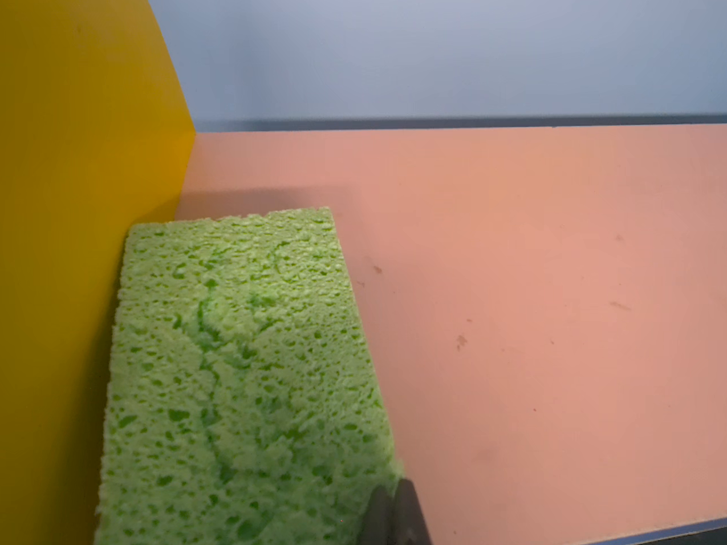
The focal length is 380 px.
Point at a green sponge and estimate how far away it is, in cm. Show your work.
Position in the image: (235, 376)
Edges: (107, 397), (381, 397)
Size in pixels = 381 - 107 = 274 px
Real size ≈ 6.9 cm
Depth = focal length × real size / size in pixels = 380 × 6.9 / 274 = 9.6 cm
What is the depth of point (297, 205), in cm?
18.0
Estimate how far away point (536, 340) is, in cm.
14.9
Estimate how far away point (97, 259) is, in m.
0.112
